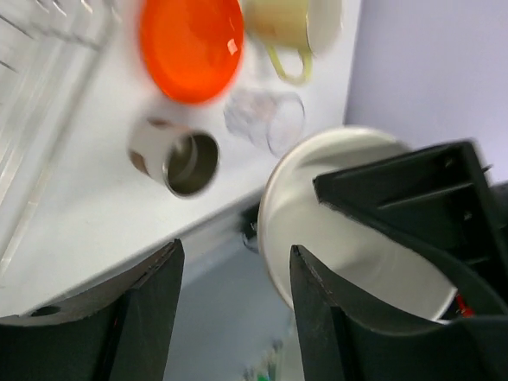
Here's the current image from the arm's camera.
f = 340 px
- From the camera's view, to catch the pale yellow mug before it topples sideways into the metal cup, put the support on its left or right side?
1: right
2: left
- 2
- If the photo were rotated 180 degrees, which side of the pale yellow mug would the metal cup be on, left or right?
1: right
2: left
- 1
